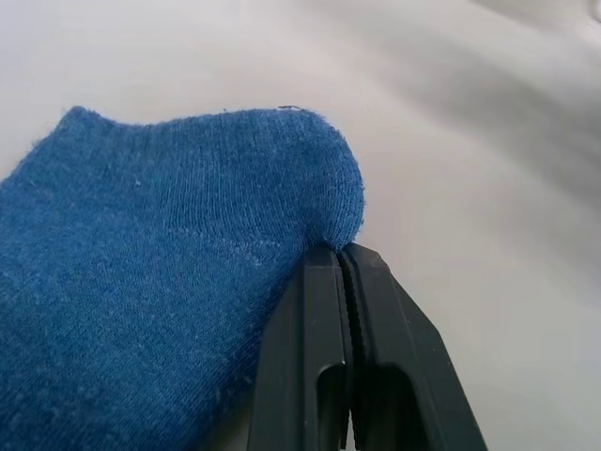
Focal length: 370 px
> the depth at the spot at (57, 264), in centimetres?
8.6 centimetres.
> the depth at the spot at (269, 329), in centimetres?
6.4 centimetres.
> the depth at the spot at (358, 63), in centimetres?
16.7 centimetres.
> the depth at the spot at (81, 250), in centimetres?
9.0 centimetres.
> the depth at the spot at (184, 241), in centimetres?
9.8 centimetres.
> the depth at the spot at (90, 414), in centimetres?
7.1 centimetres.
